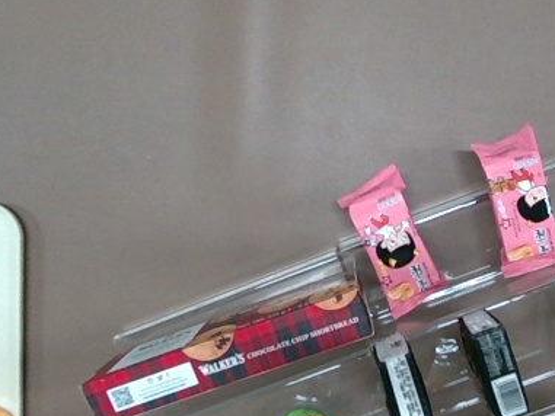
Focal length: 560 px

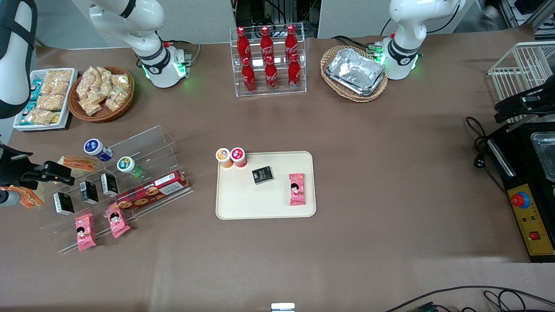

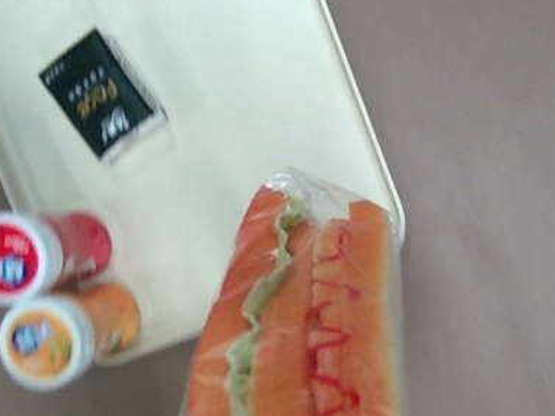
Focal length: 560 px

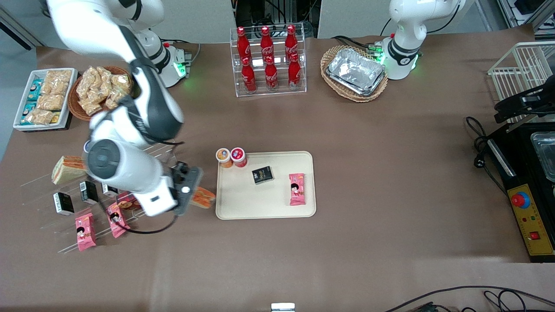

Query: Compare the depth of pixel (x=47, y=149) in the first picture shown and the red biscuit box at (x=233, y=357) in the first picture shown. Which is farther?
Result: pixel (x=47, y=149) in the first picture shown
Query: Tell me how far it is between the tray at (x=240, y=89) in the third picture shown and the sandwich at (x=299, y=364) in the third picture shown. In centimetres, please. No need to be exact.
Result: 30
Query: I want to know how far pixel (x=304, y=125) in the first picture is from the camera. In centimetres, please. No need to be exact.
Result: 55
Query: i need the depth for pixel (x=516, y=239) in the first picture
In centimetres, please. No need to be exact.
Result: 46
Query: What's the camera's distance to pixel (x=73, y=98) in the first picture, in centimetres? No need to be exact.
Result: 57
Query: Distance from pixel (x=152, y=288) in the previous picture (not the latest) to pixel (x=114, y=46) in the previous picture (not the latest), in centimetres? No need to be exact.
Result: 18
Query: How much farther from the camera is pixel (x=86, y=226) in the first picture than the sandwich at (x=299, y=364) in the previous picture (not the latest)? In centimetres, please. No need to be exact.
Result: 45
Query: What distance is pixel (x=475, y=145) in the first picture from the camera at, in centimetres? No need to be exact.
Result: 48
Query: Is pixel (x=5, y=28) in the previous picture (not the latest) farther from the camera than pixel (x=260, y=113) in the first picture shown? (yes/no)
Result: No.
